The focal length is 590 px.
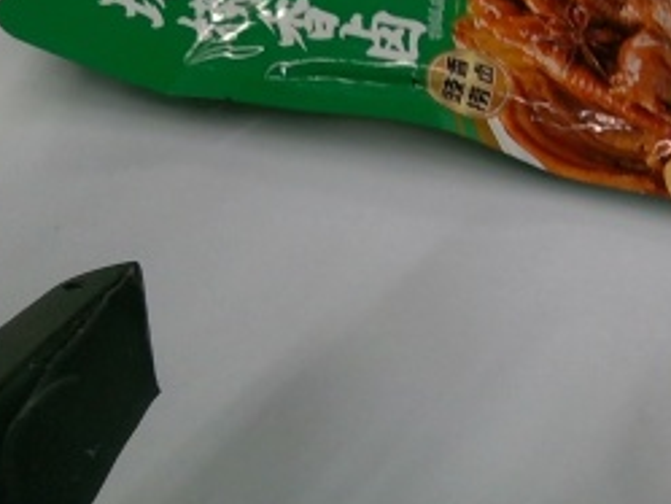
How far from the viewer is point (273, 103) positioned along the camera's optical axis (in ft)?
0.561

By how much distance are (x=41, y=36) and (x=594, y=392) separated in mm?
176

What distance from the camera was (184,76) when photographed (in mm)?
171

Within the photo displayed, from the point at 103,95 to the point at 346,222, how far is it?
84mm

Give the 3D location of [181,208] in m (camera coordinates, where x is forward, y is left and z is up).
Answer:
(0.163, 0.042, 0.012)

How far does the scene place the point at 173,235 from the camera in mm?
159

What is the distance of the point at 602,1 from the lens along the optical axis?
19.5 centimetres

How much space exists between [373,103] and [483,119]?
3.3cm

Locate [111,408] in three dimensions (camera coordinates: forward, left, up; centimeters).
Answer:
(8.1, 3.0, -2.1)

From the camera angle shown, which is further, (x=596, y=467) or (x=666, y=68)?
(x=666, y=68)

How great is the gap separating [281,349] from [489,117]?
3.59 inches

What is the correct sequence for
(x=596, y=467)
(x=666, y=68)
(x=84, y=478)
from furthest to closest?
(x=666, y=68) > (x=596, y=467) > (x=84, y=478)

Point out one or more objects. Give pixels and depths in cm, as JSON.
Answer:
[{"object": "pouch", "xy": [421, 47], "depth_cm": 17.9}]

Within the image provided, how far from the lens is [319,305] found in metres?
0.152

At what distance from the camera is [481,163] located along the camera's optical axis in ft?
0.580

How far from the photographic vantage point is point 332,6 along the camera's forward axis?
18.4cm

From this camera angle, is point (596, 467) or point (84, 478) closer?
point (84, 478)

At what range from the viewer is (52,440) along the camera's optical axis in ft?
0.221
